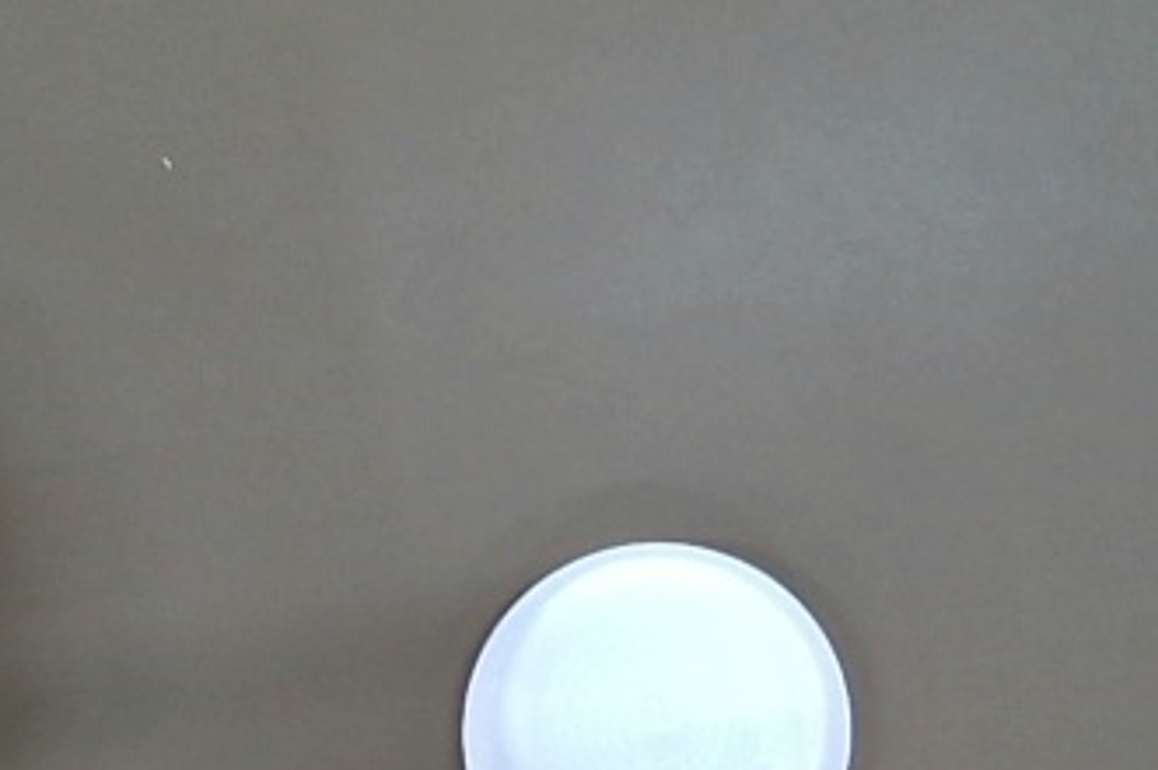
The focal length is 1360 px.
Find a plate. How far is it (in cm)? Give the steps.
Pixel: (655, 687)
Opposite edges: (463, 731), (848, 731)
Size in pixels = 848 - 463 = 385 px
True size ~ 18.5 cm
Depth = focal length * true size / size in pixels = 1360 * 18.5 / 385 = 65.4 cm
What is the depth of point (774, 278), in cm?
63.1
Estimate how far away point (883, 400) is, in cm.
64.0
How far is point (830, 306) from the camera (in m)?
0.633
